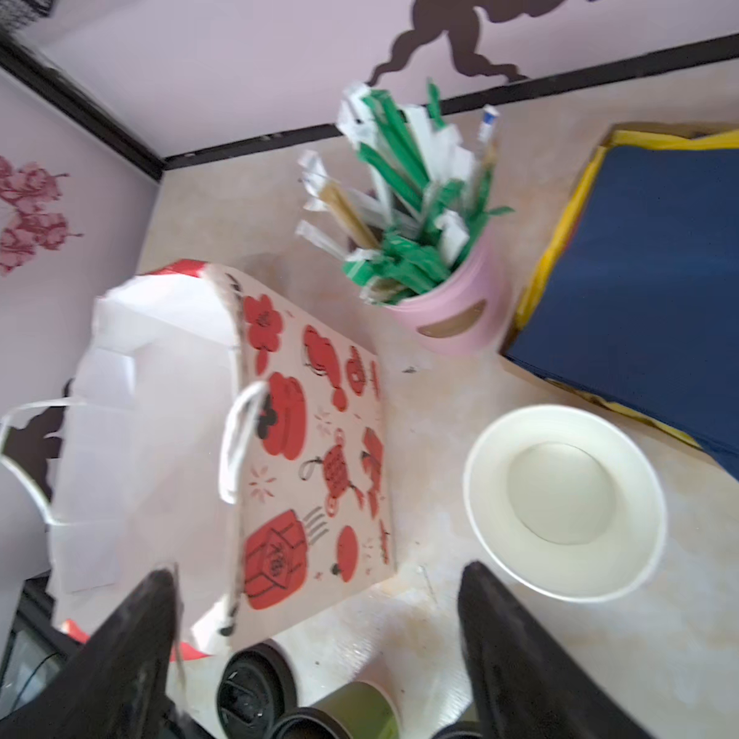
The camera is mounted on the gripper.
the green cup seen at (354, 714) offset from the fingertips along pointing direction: 4.3 inches
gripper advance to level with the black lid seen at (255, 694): 6.5 inches
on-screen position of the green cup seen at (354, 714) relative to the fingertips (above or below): Below
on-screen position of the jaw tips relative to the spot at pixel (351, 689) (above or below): Above
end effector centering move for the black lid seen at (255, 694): Left by 2.2 inches; down by 15.4 inches
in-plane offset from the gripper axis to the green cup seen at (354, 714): Right by 1.3 inches; down by 11.8 inches
